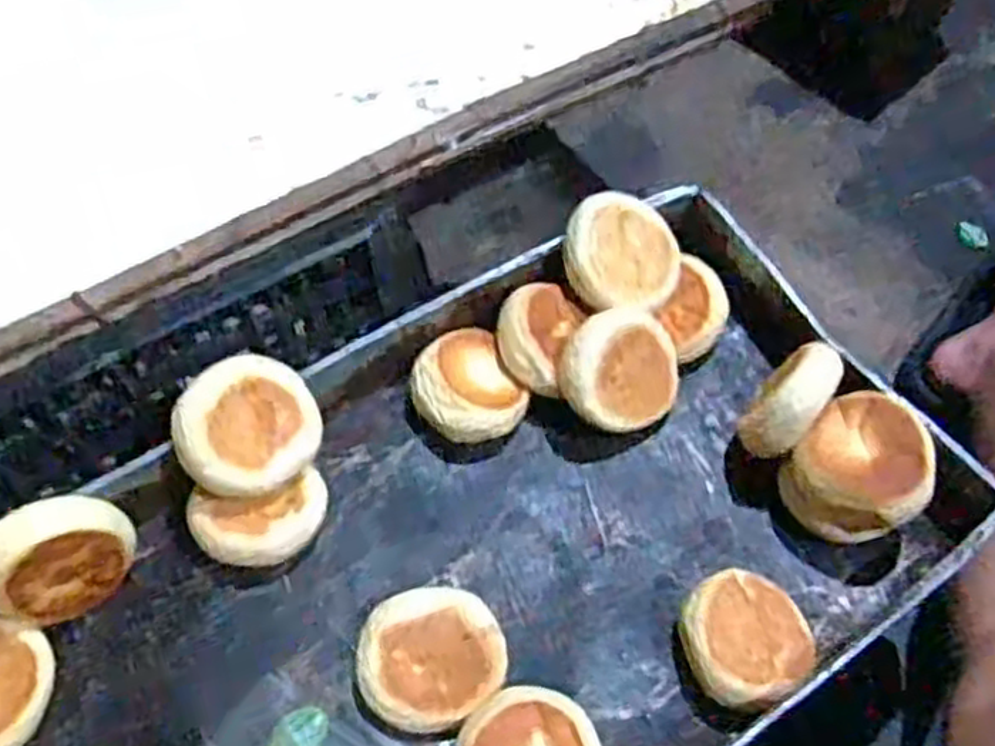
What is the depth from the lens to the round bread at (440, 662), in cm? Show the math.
Opposite edges: (354, 665), (509, 665)
Real size across the line of sight ≈ 10.6 cm
Size in the image = 509 - 354 = 155 px
Focal length ≈ 960 px
Distance = focal length · real size / size in the image = 960 · 10.6 / 155 = 65.7 cm
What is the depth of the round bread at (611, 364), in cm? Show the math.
Opposite edges: (618, 308), (618, 435)
Real size across the line of sight ≈ 10.0 cm
Size in the image = 435 - 308 = 127 px
Distance = focal length · real size / size in the image = 960 · 10.0 / 127 = 75.6 cm
